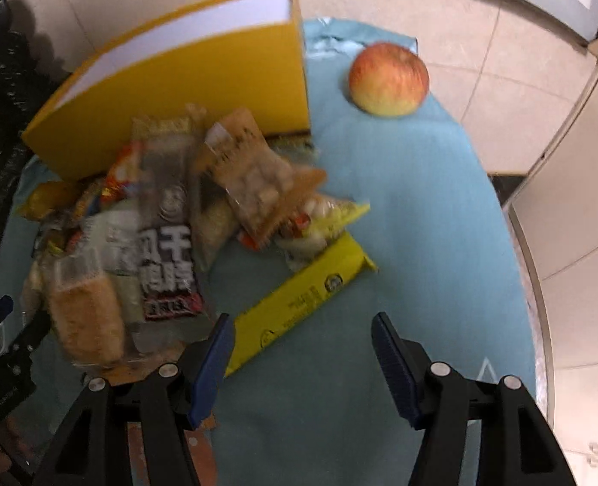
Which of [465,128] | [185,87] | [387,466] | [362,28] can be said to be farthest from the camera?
[465,128]

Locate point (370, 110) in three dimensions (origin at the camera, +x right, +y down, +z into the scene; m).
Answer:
(0.069, -0.130, 0.229)

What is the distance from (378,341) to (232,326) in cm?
6.2

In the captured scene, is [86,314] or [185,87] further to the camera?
[185,87]

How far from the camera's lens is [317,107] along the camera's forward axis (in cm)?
25.4

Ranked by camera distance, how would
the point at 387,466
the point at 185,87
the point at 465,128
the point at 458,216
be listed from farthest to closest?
the point at 465,128, the point at 458,216, the point at 185,87, the point at 387,466

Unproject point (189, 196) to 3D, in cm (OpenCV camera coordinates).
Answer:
(-7.2, -3.1, 16.3)

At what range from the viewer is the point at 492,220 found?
17.6 centimetres

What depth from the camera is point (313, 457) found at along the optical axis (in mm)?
128

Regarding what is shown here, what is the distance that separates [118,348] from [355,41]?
44.8 centimetres

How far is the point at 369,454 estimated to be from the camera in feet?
0.403

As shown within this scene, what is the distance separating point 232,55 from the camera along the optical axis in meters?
0.141

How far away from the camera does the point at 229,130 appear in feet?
0.584

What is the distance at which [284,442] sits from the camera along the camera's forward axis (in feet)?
0.442

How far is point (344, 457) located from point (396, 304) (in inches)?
4.28

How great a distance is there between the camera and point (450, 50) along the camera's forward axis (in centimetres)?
37.0

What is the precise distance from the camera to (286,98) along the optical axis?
7.18 inches

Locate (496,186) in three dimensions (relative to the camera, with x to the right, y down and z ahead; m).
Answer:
(0.800, -0.238, 0.840)

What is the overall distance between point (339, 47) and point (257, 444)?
0.464 metres

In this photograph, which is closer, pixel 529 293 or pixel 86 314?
pixel 86 314

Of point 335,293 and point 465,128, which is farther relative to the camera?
point 465,128

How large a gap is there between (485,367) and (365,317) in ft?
0.317

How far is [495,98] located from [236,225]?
717 mm
